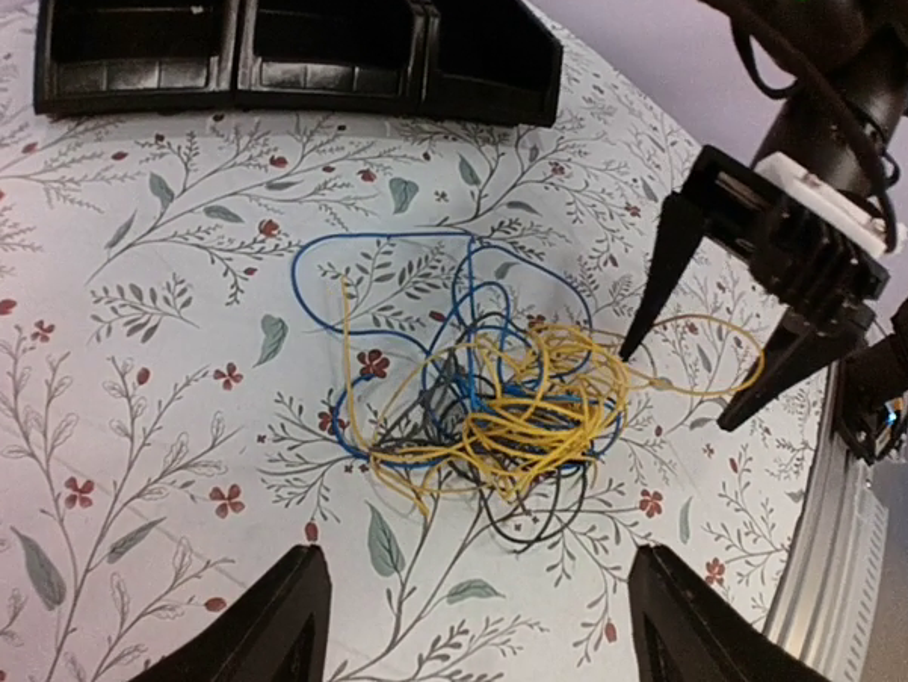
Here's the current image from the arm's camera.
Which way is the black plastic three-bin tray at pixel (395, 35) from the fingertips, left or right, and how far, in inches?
2 in to the left
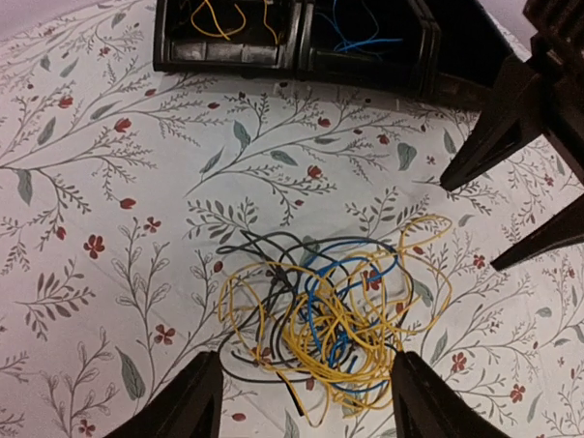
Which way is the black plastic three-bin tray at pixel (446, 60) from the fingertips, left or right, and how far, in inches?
7 in to the right
